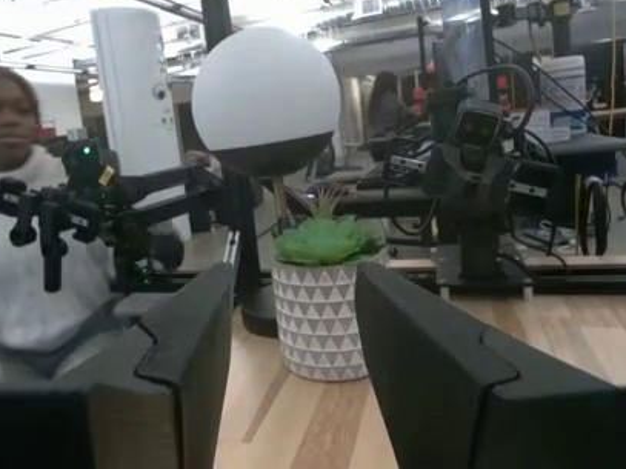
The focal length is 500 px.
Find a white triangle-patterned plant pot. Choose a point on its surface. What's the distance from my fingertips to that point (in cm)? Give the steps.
Where the fingertips would meet: at (297, 280), depth ≈ 10.9 cm
White triangle-patterned plant pot: at (313, 289), depth ≈ 51.6 cm
Forward = object depth - fingertip depth = 51.6 - 10.9 = 40.7 cm
Right of the fingertips ≈ 5.6 cm
Down from the fingertips ≈ 8.0 cm
Total distance = √(forward² + right² + down²) = √(40.7² + 5.6² + 8.0²) = 41.9 cm
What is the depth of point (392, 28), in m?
4.767
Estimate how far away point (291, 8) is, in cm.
475.4
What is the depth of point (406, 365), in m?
0.080
